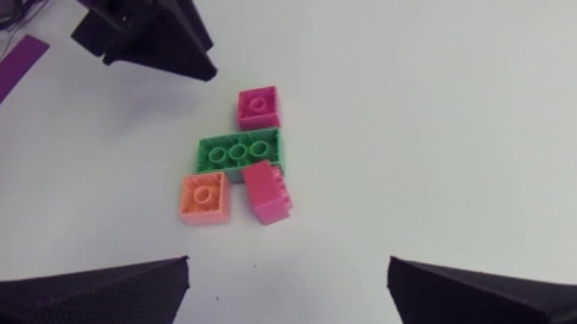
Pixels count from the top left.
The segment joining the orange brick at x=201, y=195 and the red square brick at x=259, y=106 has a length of 9 cm.
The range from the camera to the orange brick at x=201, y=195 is 23 cm.
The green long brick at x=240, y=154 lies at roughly 25 cm from the camera.
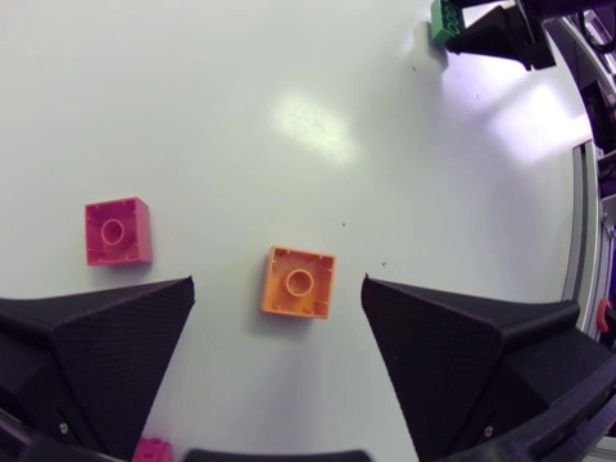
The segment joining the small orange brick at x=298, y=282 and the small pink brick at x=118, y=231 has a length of 9 cm.
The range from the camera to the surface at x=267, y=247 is 16 cm.
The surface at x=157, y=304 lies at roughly 8 cm from the camera.
